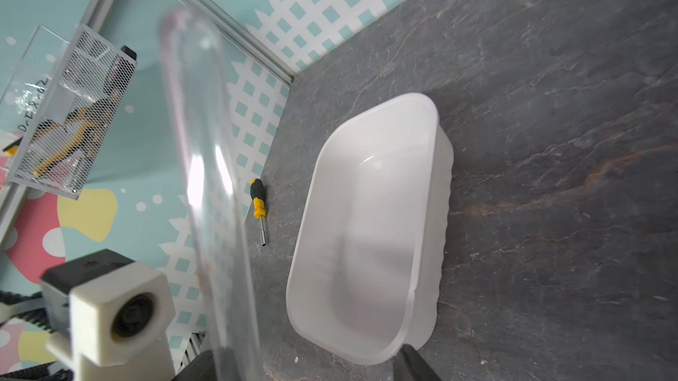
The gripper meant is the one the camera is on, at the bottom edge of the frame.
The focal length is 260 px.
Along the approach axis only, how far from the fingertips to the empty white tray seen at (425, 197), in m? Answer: 0.136 m
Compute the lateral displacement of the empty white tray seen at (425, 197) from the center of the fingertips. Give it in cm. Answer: Right: 9.8 cm
